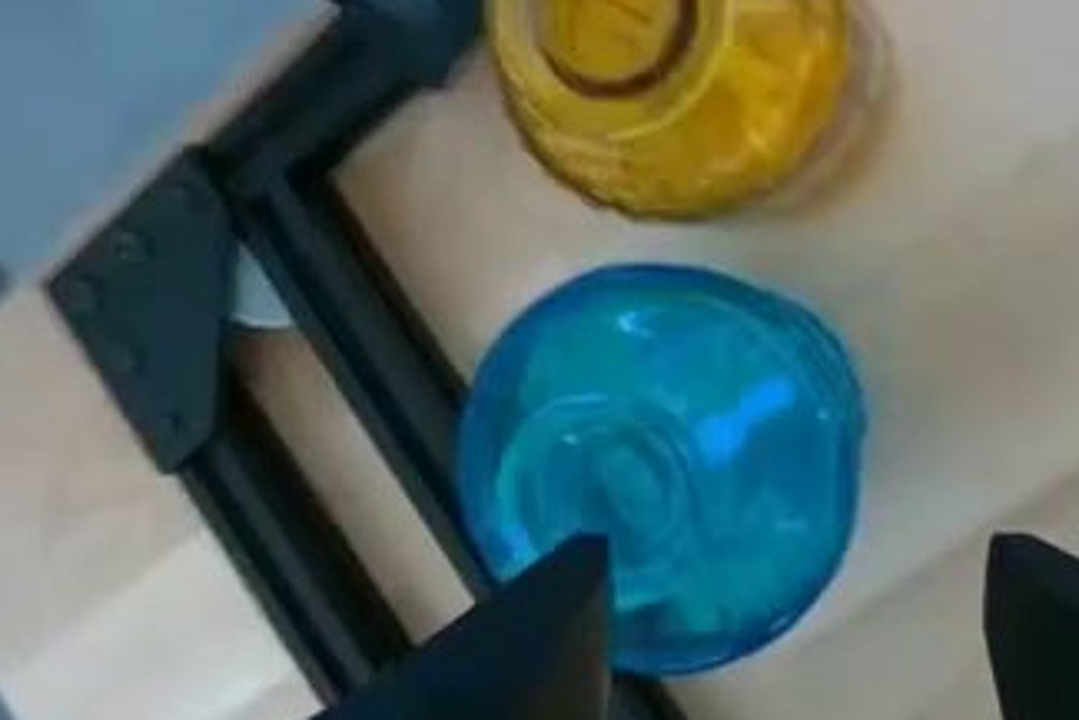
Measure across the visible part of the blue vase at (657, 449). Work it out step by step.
True size ≈ 6.9 cm
Opposite edges: (503, 337), (831, 576)
Size in pixels = √((831 − 503)² + (576 − 337)²) = 406 px
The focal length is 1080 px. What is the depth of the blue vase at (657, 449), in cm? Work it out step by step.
Depth = focal length × true size ÷ size in pixels = 1080 × 6.9 ÷ 406 = 18.4 cm
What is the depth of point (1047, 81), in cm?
22.5
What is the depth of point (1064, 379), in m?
0.233
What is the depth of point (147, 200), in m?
0.263
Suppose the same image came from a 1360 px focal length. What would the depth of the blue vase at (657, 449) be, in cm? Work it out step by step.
Depth = focal length × true size ÷ size in pixels = 1360 × 6.9 ÷ 406 = 23.1 cm
